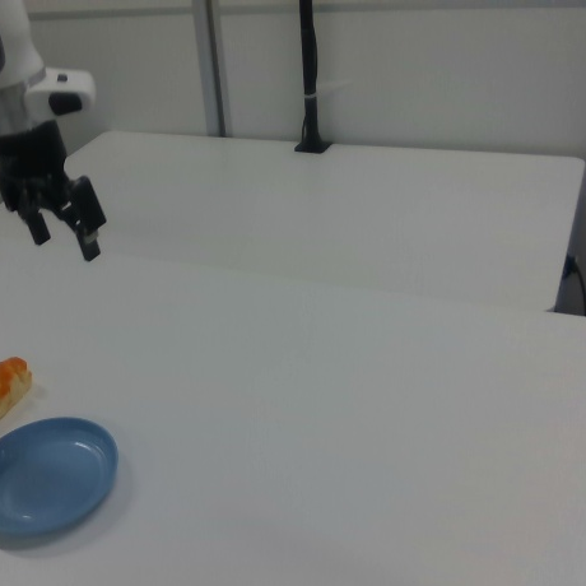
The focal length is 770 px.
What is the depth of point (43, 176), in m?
0.85
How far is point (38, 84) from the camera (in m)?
0.79
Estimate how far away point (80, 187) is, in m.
0.83
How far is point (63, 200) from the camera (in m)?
0.87
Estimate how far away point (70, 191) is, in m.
0.83
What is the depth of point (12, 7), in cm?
74.8
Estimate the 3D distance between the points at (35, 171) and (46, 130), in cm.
4.5
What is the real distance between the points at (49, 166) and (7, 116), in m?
0.07
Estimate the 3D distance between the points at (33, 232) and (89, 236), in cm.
10.1
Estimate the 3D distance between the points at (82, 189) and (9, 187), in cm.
12.8
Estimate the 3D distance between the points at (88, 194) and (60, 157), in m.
0.05
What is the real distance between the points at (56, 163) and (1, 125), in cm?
7.4
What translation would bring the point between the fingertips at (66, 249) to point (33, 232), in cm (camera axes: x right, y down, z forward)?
-4.2, -2.1, 1.0
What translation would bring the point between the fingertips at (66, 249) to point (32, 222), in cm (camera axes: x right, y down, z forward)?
-4.3, -3.3, 0.5
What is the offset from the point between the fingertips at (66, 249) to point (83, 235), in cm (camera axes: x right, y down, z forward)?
2.8, -1.2, -5.7
